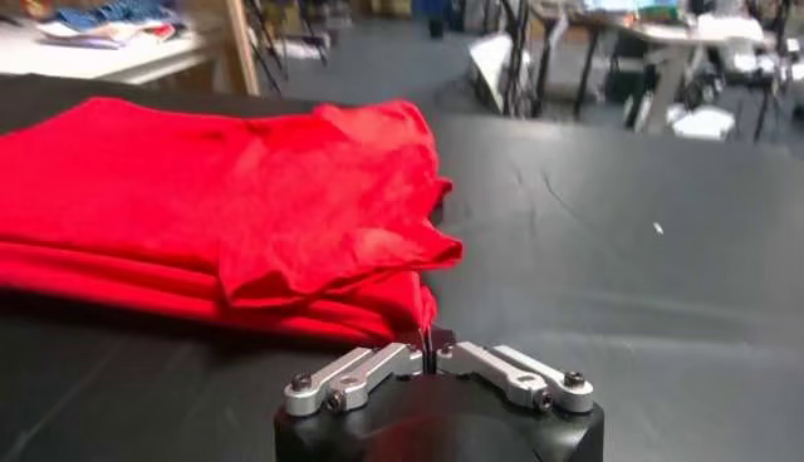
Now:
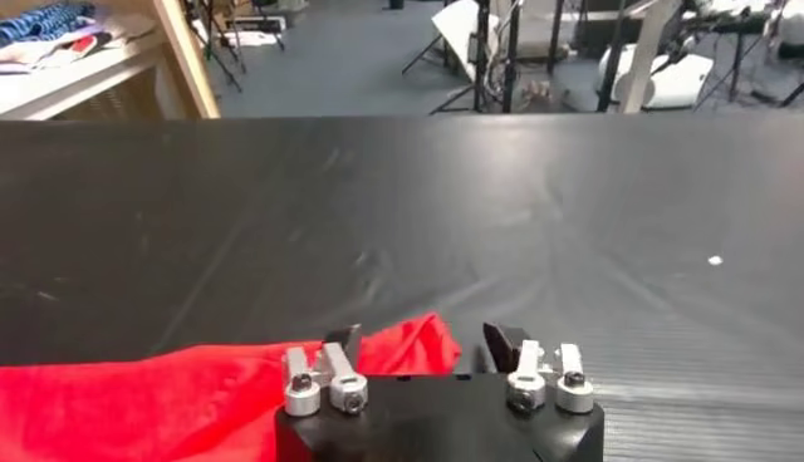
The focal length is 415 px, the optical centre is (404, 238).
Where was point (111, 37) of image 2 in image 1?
[186, 28]
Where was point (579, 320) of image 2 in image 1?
[547, 256]
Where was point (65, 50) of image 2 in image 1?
[149, 35]
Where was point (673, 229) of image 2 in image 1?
[636, 210]
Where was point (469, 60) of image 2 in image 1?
[498, 91]
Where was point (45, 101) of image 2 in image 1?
[128, 73]
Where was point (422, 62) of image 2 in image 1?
[455, 90]
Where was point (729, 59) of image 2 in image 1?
[753, 120]
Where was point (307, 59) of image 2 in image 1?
[346, 75]
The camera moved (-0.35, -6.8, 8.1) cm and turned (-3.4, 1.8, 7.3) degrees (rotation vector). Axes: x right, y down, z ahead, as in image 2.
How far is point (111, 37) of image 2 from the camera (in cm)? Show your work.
In image 1: (186, 28)
Lens distortion: small
With the camera's turn undone = (186, 28) rotated by (3.4, -1.8, -7.3) degrees = (134, 24)
Shift in x = 134 - 111 = 23 px
Pixels from centre = 134 - 404 = -270 px
Depth = (focal length × move right - pixels from centre × move ahead) / shift = (415 × (-0.35) - (-270) × 8.1) / 23 = (-145.25 - (-2187)) / 23 = 2041.75 / 23 = 88.8 cm
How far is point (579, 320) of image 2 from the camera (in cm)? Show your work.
In image 1: (547, 256)
Lens distortion: small
With the camera's turn undone = (547, 256) rotated by (3.4, -1.8, -7.3) degrees = (532, 214)
Shift in y = 214 - 320 = -106 px
Pixels from centre = 214 - 238 = -24 px
Depth = (focal length × move down - pixels from centre × move ahead) / shift = (415 × (-6.8) - (-24) × 8.1) / (-106) = (-2822 - (-194.4)) / (-106) = -2627.6 / (-106) = 24.8 cm
